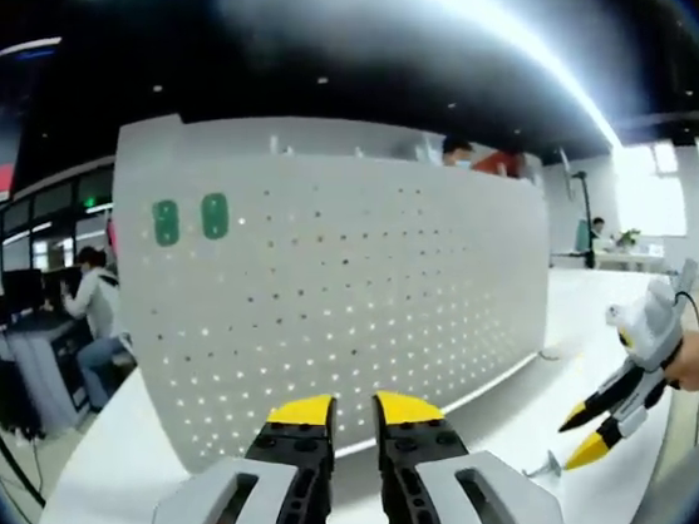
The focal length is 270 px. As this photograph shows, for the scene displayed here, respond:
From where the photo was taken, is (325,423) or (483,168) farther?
(483,168)

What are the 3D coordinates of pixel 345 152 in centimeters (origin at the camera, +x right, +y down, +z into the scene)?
(-4.5, -129.9, 297.6)

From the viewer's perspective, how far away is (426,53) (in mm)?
1769

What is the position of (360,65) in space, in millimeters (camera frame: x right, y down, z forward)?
(101, -1789, 1949)

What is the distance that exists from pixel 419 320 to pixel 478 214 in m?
0.181

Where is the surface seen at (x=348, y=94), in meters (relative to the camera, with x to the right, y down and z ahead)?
(-0.014, -1.751, 2.398)

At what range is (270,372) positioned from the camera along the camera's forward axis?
25.4 centimetres

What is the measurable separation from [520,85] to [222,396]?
3.506 m

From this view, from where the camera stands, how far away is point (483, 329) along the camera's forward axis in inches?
14.76

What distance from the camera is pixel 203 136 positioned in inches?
93.43

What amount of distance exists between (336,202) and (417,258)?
0.119m

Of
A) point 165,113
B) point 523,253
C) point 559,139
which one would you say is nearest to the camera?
point 523,253

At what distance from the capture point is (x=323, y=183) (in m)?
0.270

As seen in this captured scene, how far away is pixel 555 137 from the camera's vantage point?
124.32 inches

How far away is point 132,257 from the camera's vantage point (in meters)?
0.197

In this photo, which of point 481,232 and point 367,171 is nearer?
point 367,171

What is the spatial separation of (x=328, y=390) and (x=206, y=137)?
3014 millimetres

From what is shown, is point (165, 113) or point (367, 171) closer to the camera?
point (367, 171)

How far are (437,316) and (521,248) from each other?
23.1cm

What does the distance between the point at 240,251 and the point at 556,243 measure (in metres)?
5.573

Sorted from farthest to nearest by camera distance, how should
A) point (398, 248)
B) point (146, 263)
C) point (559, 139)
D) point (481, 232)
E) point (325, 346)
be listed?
point (559, 139) > point (481, 232) > point (398, 248) > point (325, 346) > point (146, 263)

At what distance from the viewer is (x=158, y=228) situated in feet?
0.680

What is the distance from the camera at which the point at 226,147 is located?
2481 millimetres
